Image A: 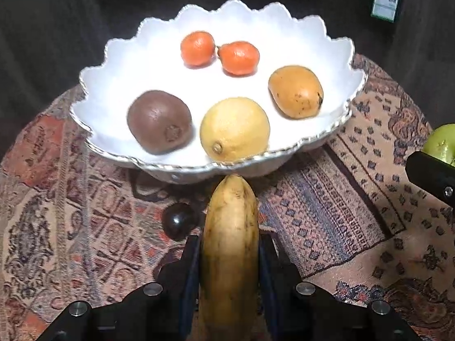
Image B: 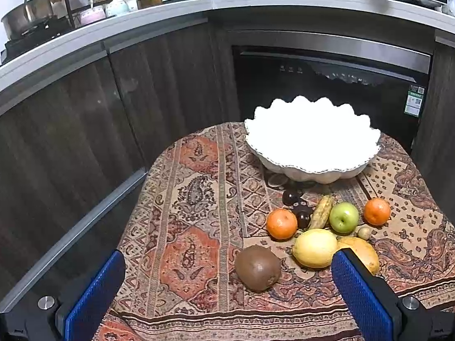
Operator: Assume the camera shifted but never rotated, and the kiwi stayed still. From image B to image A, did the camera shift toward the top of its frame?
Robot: No.
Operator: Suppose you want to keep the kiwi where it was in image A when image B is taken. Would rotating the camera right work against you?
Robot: No.
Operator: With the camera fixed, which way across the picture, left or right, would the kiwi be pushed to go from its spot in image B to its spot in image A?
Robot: Left.
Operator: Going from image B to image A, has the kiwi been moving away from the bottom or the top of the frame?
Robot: The bottom.
